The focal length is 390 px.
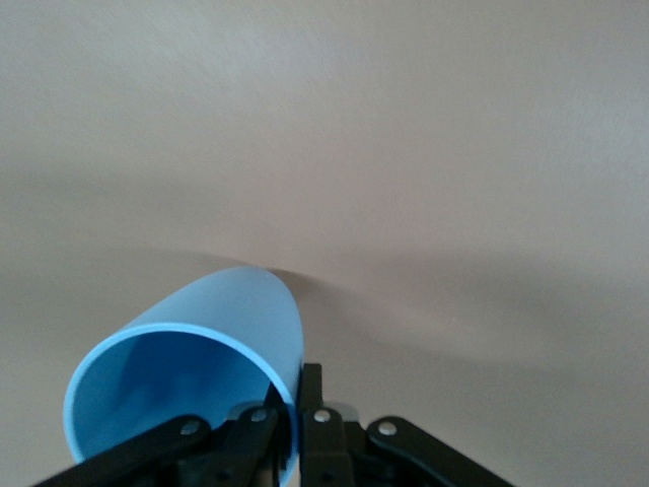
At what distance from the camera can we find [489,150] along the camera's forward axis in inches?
8.52

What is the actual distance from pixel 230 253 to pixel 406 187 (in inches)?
4.46

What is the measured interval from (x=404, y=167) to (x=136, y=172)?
161 mm

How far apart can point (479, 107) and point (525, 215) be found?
6.6 centimetres

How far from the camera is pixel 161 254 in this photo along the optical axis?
0.815 feet

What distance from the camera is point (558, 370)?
0.239 metres

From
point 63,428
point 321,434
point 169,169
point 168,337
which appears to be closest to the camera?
point 321,434

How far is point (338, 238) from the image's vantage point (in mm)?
235

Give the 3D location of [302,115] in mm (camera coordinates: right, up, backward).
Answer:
(-14, 74, -222)

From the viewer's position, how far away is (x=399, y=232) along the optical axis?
23.1cm

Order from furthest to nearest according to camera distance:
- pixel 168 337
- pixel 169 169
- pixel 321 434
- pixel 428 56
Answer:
pixel 169 169, pixel 428 56, pixel 168 337, pixel 321 434

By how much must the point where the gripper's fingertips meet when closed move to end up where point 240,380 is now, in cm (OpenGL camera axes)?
(-3.4, -1.0, -3.8)

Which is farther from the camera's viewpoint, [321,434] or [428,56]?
[428,56]

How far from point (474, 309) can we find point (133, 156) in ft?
0.742

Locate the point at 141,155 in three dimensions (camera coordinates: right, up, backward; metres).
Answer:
(-0.112, 0.054, -0.236)

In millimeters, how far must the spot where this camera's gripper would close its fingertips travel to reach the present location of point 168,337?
72

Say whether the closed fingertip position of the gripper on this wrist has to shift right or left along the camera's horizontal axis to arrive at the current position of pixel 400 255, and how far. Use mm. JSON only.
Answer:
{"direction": "right", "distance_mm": 54}

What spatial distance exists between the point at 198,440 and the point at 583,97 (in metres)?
0.238

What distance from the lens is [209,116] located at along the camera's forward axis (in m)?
0.227

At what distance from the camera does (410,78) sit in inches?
8.37

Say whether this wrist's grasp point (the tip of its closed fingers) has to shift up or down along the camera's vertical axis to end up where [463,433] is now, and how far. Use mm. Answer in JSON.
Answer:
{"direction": "down", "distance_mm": 64}

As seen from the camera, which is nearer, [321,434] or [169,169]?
[321,434]

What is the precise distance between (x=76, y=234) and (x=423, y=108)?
0.228 metres

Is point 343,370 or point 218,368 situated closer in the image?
point 218,368

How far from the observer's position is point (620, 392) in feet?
0.783

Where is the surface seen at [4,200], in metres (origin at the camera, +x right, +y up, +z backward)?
(-0.209, 0.029, -0.251)

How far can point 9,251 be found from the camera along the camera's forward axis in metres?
0.259
